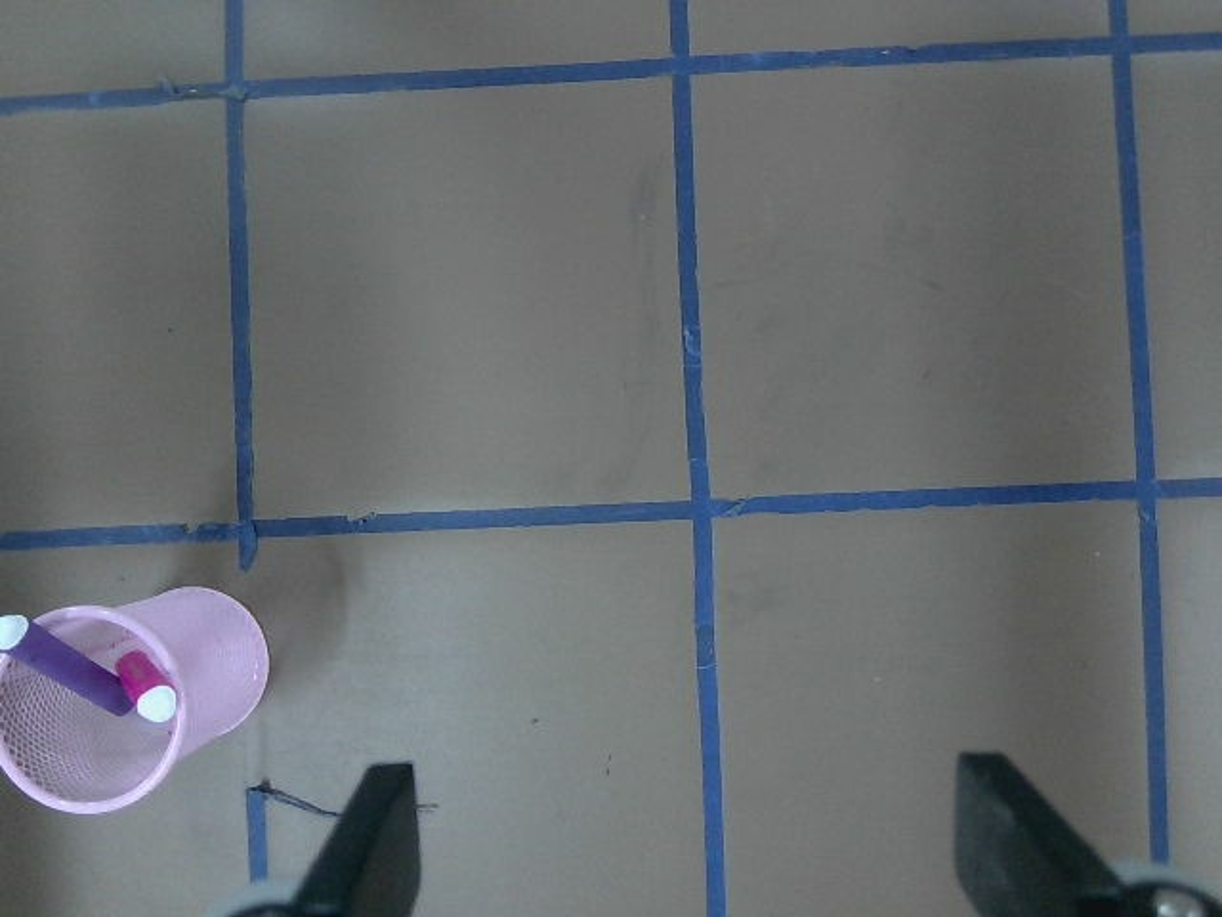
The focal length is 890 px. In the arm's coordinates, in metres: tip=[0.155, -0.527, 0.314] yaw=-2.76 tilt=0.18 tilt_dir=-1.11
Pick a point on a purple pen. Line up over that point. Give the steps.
Purple pen: pixel (27, 640)
Spot straight below the gripper: (649, 608)
Error right in the image: about -0.248 m
Error up in the image: about 0.006 m, ignoring height (the point only appears below the landing spot because of the viewpoint)
Image right, in the arm's axes = (cos(yaw), sin(yaw)) = (cos(-2.76), sin(-2.76)) = (-0.928, -0.372)
Image up, in the arm's axes = (-sin(yaw), cos(yaw)) = (0.372, -0.928)
Move = error right * image right + error up * image up = -0.248 * (-0.928, -0.372) + 0.006 * (0.372, -0.928) = (0.232, 0.087) m
Target = tip + move = (0.155, -0.527) + (0.232, 0.087) = (0.387, -0.440) m
Distance to move = sqrt(0.232^2 + 0.087^2) = 0.248 m
Lined up to begin with (within 0.02 m)? 0.248 >= 0.02, so no
